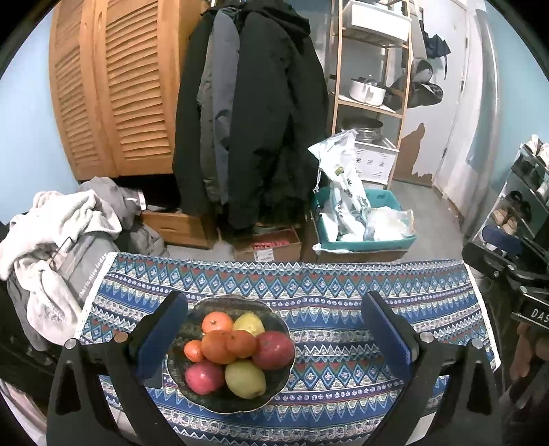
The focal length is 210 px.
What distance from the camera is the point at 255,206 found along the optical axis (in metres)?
0.648

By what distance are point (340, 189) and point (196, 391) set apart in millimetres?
624

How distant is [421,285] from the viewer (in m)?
0.466

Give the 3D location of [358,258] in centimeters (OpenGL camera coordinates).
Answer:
(28.0, -9.0, -64.4)

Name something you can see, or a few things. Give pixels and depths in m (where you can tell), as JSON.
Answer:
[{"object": "cardboard box", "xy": [271, 245], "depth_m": 0.891}, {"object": "wooden wardrobe", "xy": [110, 86]}, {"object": "blue patterned tablecloth", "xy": [326, 292], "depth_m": 0.451}, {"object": "dark bowl", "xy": [281, 389]}]

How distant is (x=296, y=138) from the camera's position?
1.877ft

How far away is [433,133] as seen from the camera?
1.251 meters

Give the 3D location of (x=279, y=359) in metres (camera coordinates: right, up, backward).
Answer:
(0.011, -0.204, -0.293)

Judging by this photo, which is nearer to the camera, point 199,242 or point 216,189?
point 216,189

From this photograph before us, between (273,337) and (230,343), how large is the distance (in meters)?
0.072

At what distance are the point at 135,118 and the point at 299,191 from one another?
64.8 centimetres

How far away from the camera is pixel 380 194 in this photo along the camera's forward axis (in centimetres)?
79.0

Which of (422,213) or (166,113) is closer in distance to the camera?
(166,113)

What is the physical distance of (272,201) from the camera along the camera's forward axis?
734 mm

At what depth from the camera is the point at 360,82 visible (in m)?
0.607

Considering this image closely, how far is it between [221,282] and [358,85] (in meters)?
0.835

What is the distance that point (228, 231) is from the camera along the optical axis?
38.63 inches

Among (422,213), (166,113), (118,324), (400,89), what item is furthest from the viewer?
(422,213)
